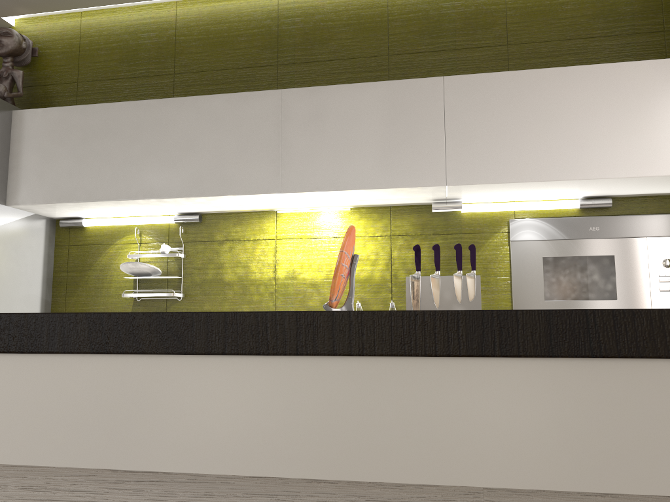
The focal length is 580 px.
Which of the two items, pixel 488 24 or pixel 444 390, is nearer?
pixel 444 390

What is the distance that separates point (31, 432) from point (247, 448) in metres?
0.29

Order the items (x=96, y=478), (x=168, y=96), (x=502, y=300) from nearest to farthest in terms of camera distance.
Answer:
(x=96, y=478)
(x=502, y=300)
(x=168, y=96)

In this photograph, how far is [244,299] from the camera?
2617 millimetres

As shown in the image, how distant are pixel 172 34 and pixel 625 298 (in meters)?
2.38

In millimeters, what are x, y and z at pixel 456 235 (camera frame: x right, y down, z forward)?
(518, -66, 2477)

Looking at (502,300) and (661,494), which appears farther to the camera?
(502,300)

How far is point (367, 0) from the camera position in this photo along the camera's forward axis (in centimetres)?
268

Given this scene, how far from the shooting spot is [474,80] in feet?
7.23

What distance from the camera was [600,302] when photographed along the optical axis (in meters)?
2.33

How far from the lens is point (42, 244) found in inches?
108

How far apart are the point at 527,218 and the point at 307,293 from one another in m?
0.99

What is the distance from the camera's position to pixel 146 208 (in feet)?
8.46

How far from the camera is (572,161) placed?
210 centimetres

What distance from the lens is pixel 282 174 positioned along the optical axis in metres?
2.30

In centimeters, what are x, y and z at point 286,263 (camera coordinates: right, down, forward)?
(-22, 6, 260)

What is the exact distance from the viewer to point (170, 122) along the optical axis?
2422 millimetres

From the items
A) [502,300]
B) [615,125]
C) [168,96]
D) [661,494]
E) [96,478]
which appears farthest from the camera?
[168,96]

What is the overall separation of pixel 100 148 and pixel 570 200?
198 cm

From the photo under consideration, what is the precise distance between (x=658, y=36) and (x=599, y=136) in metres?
0.71

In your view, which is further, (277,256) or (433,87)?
(277,256)

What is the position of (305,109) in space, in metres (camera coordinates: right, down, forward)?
(-0.12, -0.57, 2.32)

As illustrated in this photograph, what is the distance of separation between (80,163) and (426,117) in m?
1.47
